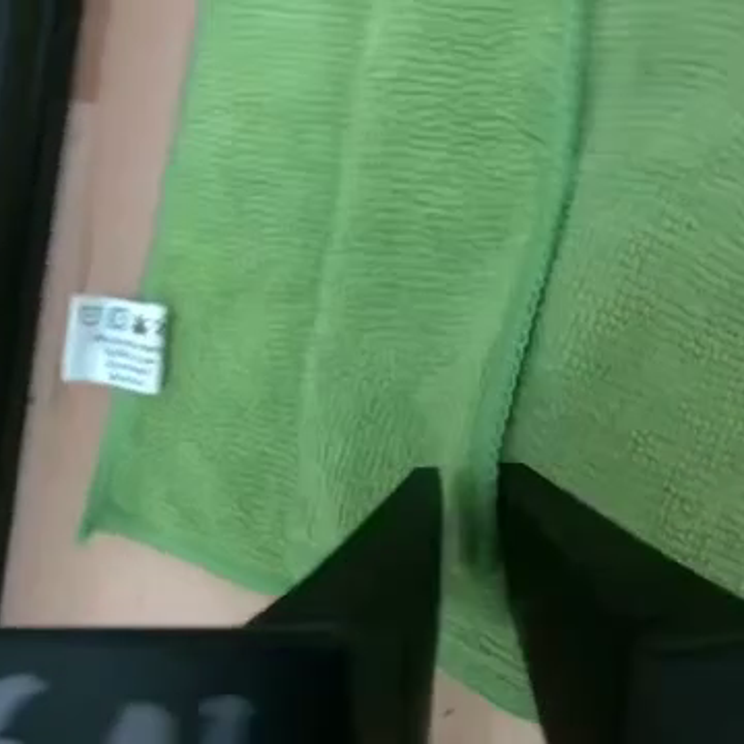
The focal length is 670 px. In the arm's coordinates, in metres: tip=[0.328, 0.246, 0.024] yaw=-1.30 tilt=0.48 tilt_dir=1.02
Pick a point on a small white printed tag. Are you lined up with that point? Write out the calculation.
Small white printed tag: pixel (118, 344)
Going straight down, the gripper lands at: (480, 484)
Error right in the image ≈ -0.086 m
Error up in the image ≈ 0.027 m
Image right, in the arm's axes = (cos(yaw), sin(yaw)) = (cos(-1.30), sin(-1.30)) = (0.267, -0.964)
Image up, in the arm's axes = (-sin(yaw), cos(yaw)) = (0.964, 0.267)
Move = error right × image right + error up × image up = -0.086 × (0.267, -0.964) + 0.027 × (0.964, 0.267) = (0.003, 0.090) m
Target = tip + move = (0.328, 0.246) + (0.003, 0.090) = (0.331, 0.336) m
Distance to move = √(0.003² + 0.090²) = 0.090 m
Lined up (within 0.02 m)? 0.090 ≥ 0.02, so no
